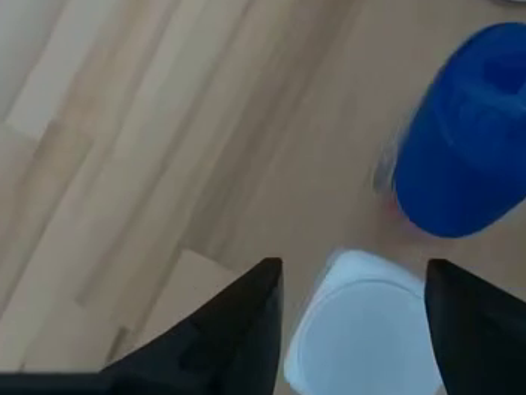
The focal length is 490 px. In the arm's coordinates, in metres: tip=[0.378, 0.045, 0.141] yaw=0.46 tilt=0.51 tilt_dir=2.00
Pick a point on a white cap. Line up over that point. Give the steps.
White cap: at (362, 362)
Spot straight below the gripper: (355, 286)
Error right in the picture ≈ 0.001 m
Error up in the picture ≈ -0.020 m
Picture right, in the arm's axes = (cos(yaw), sin(yaw)) = (cos(0.46), sin(0.46)) = (0.896, 0.444)
Picture up, in the arm's axes = (-sin(yaw), cos(yaw)) = (-0.444, 0.896)
Move = error right · picture right + error up · picture up = 0.001 · (0.896, 0.444) + (-0.020) · (-0.444, 0.896) = (0.010, -0.017) m
Goal = tip + move = (0.378, 0.045) + (0.010, -0.017) = (0.388, 0.028) m
Distance to move = √(0.010² + (-0.017)²) = 0.01972 m
Already lined up (within 0.02 m)? 0.01972 < 0.02, so yes
